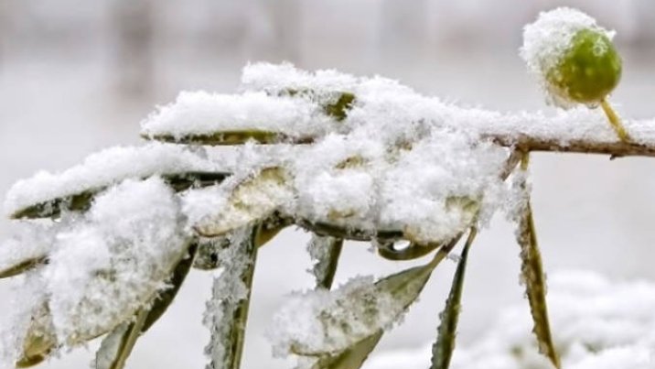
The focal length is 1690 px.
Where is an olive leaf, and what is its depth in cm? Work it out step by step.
Position in the image: (89, 194)
Edges: (10, 216), (228, 174)
Size in the image = √((228 - 10)² + (216 - 174)²) = 222 px
Actual size ≈ 5.0 cm
Depth = focal length × actual size / size in the image = 1690 × 5.0 / 222 = 38.1 cm
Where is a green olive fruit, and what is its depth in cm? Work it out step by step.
Position in the image: (585, 69)
Edges: (562, 98), (609, 39)
Size in the image = √((609 - 562)² + (98 - 39)²) = 75 px
Actual size ≈ 1.7 cm
Depth = focal length × actual size / size in the image = 1690 × 1.7 / 75 = 38.3 cm
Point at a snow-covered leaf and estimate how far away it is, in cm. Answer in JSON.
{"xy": [443, 352], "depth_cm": 38.6}
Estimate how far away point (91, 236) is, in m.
0.367
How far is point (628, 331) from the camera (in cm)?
57.7
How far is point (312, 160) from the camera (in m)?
0.371
